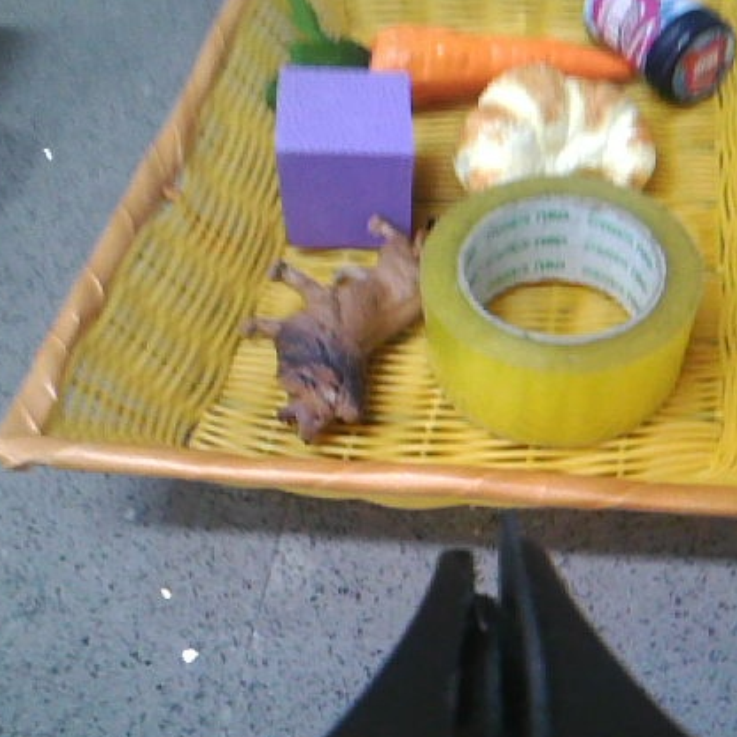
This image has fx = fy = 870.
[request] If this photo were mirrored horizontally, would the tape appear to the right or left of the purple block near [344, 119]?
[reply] left
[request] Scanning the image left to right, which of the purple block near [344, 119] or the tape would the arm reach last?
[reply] the tape
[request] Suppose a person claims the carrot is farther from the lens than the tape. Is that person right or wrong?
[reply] right
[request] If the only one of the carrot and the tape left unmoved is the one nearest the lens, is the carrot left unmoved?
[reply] no
